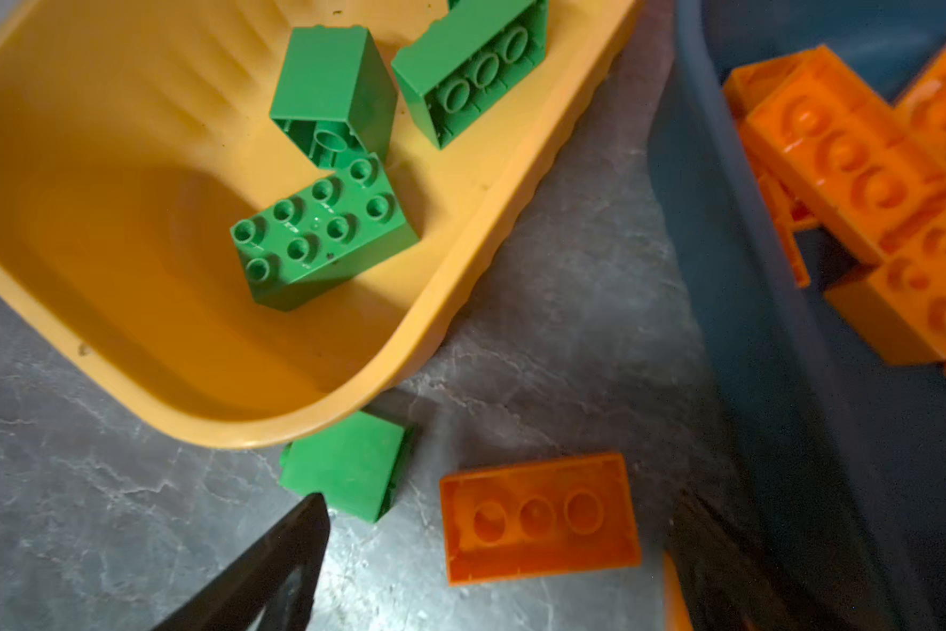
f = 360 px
Suppose I rotate this shot 90° clockwise to make it portrait. Will the orange brick at (828,137) sit higher or lower in the frame than the orange lego at (533,519)?
A: higher B: lower
B
Told to pick the object farther left in the photo, which should the robot choose: the orange brick at (828,137) or the orange lego at (533,519)?
A: the orange brick B: the orange lego
B
